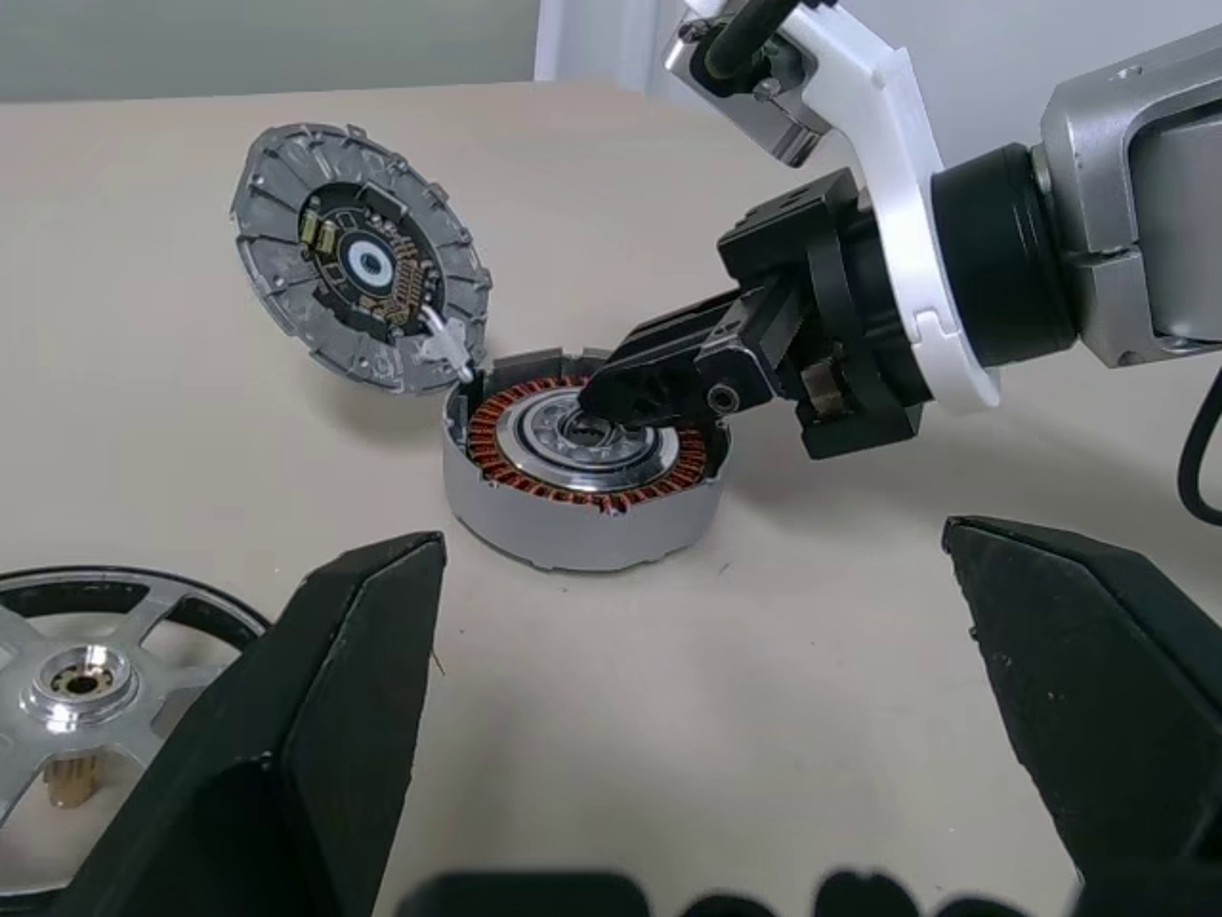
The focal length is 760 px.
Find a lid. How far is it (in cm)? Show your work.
Position in the image: (358, 256)
Edge pixels: (245, 171), (483, 352)
Span in the image = √((483 - 245)² + (352 - 171)²) = 299 px
Physical span ≈ 8.5 cm
Distance = focal length · physical span / span in the image = 760 · 8.5 / 299 = 21.6 cm
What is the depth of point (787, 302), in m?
0.169
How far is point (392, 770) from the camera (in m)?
0.081
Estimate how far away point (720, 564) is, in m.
0.232
